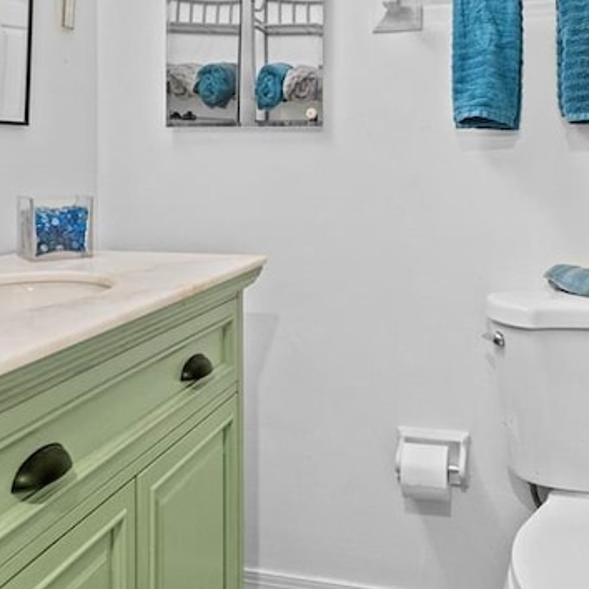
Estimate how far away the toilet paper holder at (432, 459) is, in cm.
187.0
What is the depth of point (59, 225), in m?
1.693
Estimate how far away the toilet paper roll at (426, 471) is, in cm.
182.7
